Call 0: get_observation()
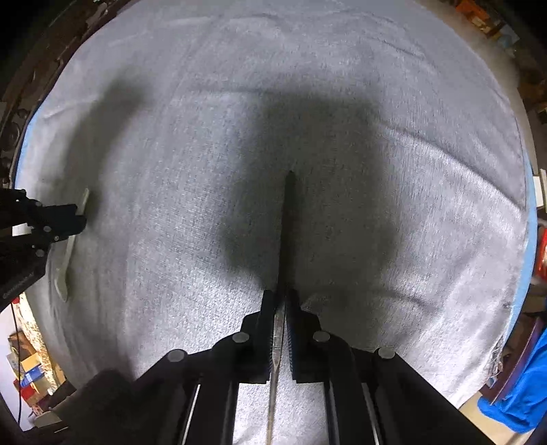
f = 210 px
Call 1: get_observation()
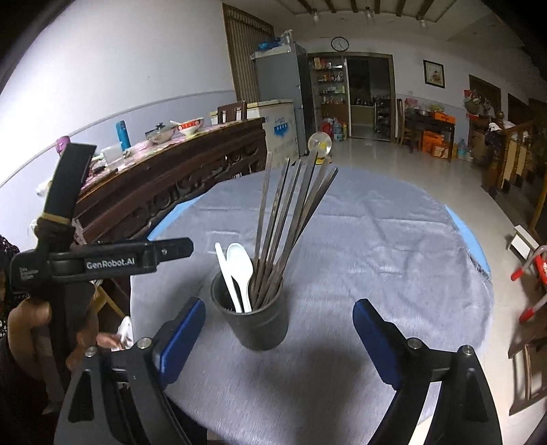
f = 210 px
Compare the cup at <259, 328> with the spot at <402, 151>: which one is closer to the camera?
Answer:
The cup at <259, 328>
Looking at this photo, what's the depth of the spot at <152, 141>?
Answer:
81.6 centimetres
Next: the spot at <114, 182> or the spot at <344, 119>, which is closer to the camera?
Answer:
The spot at <114, 182>
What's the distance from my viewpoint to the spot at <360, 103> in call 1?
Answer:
389.4 centimetres
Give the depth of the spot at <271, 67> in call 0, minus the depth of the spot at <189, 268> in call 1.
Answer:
-29.1 centimetres
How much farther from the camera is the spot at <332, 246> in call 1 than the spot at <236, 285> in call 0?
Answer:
28.5 centimetres
